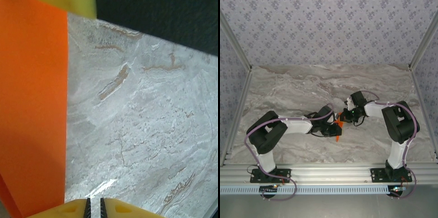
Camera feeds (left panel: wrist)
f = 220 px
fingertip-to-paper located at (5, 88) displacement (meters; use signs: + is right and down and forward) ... (-0.03, -0.05, +0.00)
